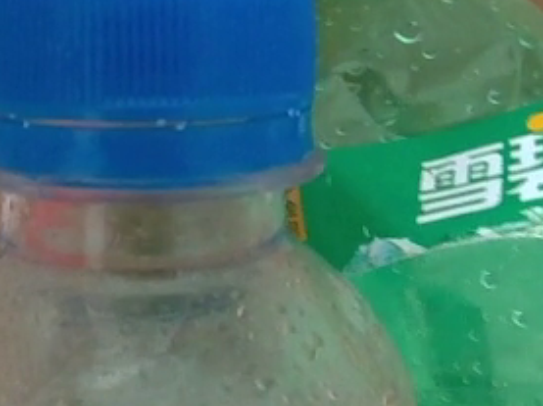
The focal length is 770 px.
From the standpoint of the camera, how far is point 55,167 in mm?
57

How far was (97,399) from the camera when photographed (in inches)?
2.25

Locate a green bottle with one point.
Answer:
(489, 265)

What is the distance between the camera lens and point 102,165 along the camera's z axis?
0.056 m

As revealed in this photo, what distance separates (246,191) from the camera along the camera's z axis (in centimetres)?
6.3

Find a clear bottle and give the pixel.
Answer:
(146, 365)

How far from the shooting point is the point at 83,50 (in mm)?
55

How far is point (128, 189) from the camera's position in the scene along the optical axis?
57mm
